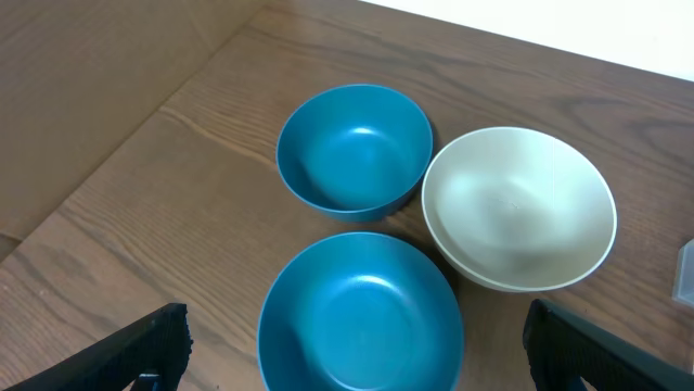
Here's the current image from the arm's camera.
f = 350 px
1. What's the along-axis gap between the gripper tips and the white cup?
A) 276 millimeters
B) 441 millimeters
C) 703 millimeters
A
2. What's the along-axis gap between the gripper tips and the blue bowl at x=360, y=327?
A) 179 millimeters
B) 360 millimeters
C) 89 millimeters
A
3. Sideways distance, fingertips to the blue bowl at x=360, y=327, in mm?
Right by 10 millimeters.
4. How much left-right adjustment before the fingers are lined up with the white cup?
A) right by 187 millimeters
B) left by 187 millimeters
A
